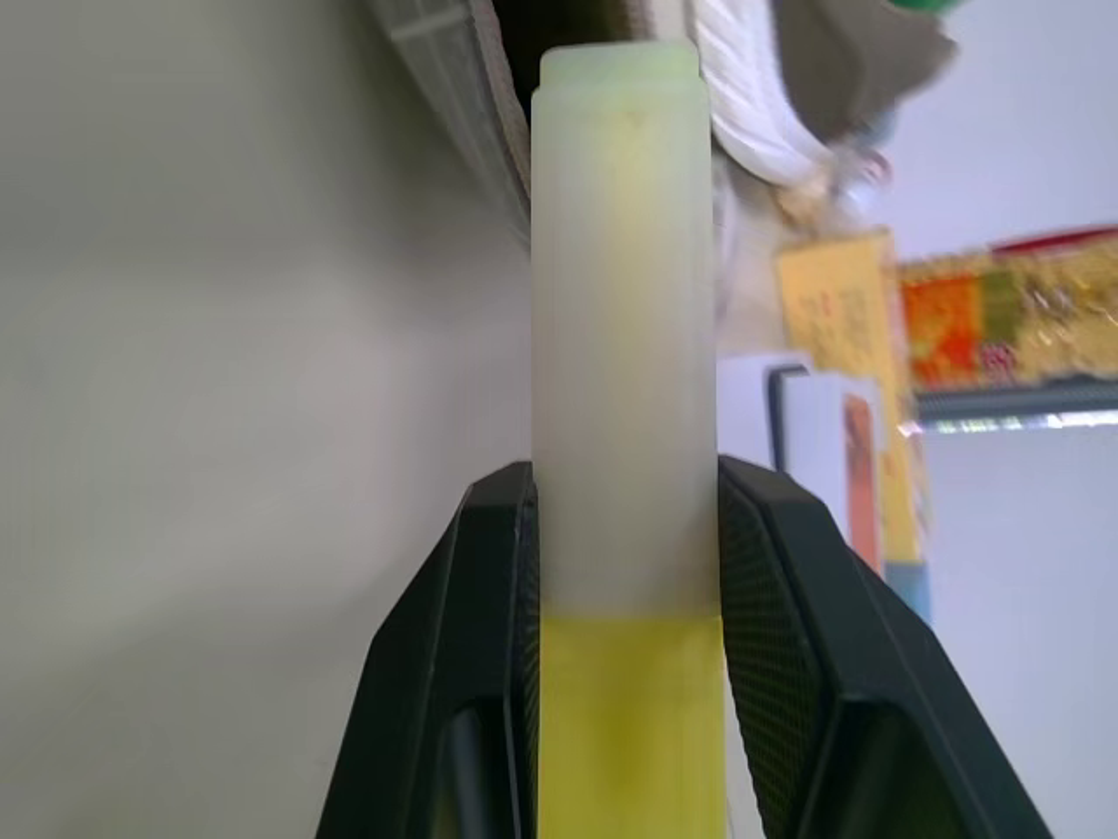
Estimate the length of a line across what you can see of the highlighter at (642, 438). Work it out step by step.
True span ≈ 2.4 cm
Opposite edges: (533, 439), (714, 438)
Span in pixels = sqrt((714 - 533)^2 + (439 - 438)^2) = 181 px
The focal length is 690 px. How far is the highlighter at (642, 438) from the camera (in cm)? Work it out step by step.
Depth = focal length * true span / span in pixels = 690 * 2.4 / 181 = 9.1 cm
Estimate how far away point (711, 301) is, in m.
0.093
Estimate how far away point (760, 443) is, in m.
0.336
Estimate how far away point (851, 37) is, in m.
0.317
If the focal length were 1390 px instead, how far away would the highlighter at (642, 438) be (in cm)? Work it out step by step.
Depth = focal length * true span / span in pixels = 1390 * 2.4 / 181 = 18.4 cm
